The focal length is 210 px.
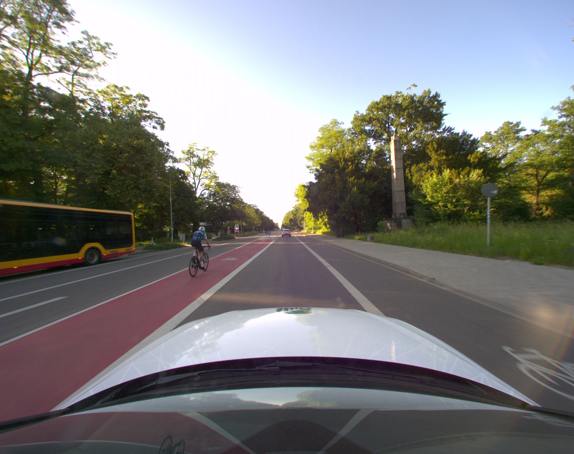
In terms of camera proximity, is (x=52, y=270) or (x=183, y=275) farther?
(x=52, y=270)

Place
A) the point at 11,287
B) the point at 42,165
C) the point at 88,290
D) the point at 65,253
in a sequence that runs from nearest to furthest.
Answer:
the point at 88,290, the point at 11,287, the point at 65,253, the point at 42,165

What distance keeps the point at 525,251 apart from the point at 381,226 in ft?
48.4

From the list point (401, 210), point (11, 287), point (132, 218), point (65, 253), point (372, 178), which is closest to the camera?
point (11, 287)

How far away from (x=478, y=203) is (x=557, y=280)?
740 inches

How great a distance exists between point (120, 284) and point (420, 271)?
9.19 metres

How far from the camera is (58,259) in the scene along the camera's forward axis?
34.0 feet

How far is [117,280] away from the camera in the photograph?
281 inches

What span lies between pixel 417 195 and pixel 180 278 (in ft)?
78.3

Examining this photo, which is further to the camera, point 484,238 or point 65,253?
point 65,253

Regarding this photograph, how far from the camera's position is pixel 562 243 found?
22.7 ft

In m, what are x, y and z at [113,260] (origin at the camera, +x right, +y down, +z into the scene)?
(-11.73, 2.28, 14.17)

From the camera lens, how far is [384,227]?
21546 millimetres

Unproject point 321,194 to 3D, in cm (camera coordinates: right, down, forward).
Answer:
(349, -345, 2430)

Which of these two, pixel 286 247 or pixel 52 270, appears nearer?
pixel 52 270

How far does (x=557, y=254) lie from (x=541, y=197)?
213 feet

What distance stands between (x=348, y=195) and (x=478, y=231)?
12.9 m

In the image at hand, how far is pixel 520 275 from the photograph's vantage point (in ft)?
19.0

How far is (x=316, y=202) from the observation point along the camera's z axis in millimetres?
25926

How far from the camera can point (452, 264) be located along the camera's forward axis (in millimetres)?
7469

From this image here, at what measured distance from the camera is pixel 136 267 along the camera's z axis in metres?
9.91

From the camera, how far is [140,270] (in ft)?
29.0

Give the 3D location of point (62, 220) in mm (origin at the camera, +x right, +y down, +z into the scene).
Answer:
(-11261, -269, 10576)
